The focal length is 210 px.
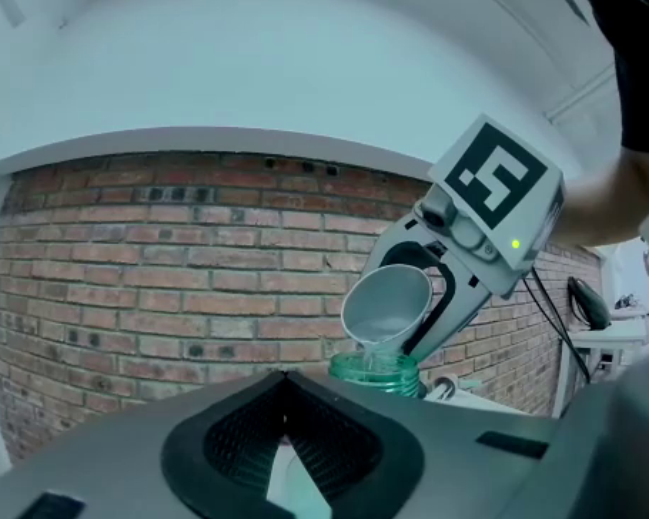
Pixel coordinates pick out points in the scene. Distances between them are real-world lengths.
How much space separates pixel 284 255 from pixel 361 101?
1.662ft

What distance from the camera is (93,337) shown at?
34.0 centimetres

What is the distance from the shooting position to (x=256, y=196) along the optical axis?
0.558m

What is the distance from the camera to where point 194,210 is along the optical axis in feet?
1.626

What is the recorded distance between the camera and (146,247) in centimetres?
43.5

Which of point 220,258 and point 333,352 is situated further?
point 333,352

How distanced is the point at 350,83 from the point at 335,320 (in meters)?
0.707

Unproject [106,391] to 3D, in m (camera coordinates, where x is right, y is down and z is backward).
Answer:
(-0.544, 0.344, -0.323)

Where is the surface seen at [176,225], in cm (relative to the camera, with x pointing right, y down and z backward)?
(-37.7, -9.2, -47.2)

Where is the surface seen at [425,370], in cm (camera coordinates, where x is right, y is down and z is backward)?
(33.2, 34.4, -63.0)

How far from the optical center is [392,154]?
57.4 cm

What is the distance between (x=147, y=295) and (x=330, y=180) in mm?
603

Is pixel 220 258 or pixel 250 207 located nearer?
pixel 220 258

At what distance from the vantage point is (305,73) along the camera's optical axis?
53.2cm

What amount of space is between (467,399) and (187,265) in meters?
0.819

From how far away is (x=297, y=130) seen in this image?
47.6cm

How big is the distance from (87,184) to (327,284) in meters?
0.782

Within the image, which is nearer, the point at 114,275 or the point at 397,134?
the point at 114,275

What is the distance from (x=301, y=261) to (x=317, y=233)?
9.4 cm

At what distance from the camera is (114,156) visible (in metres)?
0.437

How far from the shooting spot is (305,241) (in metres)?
0.579
